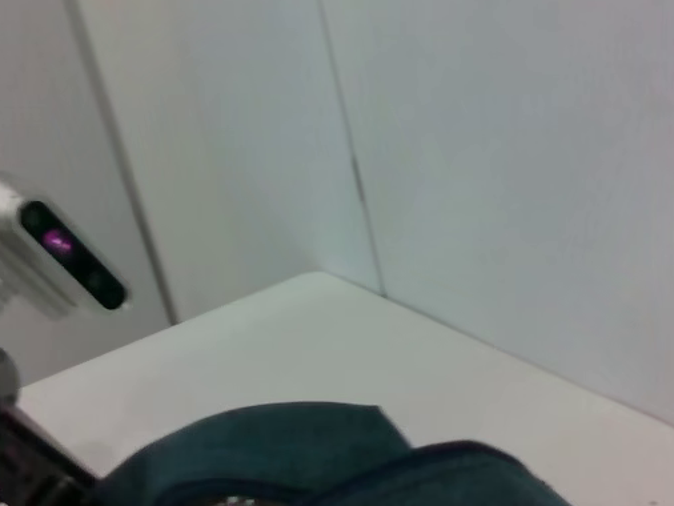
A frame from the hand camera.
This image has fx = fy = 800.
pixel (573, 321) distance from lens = 59.3 centimetres.
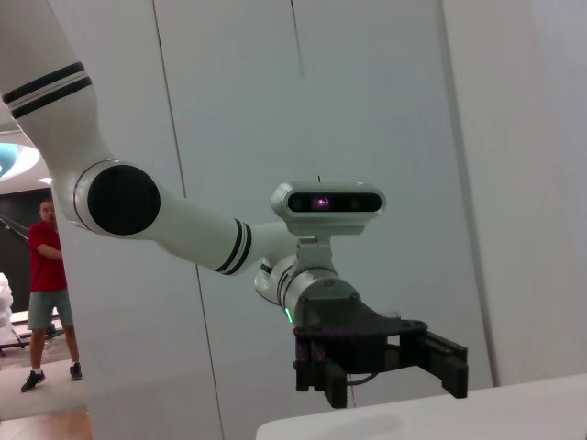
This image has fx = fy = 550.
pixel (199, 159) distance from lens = 150.5 centimetres.
